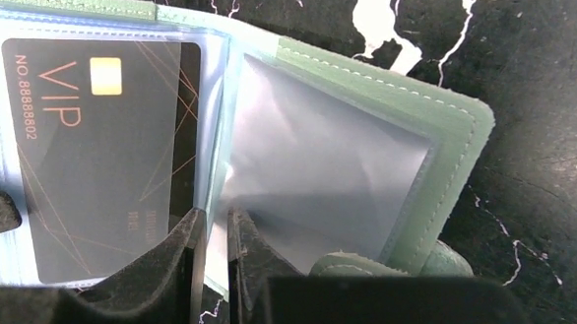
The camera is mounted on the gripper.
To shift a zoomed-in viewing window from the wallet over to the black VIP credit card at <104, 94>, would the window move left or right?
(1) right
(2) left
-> 2
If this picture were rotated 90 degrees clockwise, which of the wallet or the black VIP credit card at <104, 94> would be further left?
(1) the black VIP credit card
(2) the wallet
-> 2
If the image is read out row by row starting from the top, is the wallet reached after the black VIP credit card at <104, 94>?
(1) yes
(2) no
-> 1
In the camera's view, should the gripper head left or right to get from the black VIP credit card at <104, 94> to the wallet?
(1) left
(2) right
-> 2
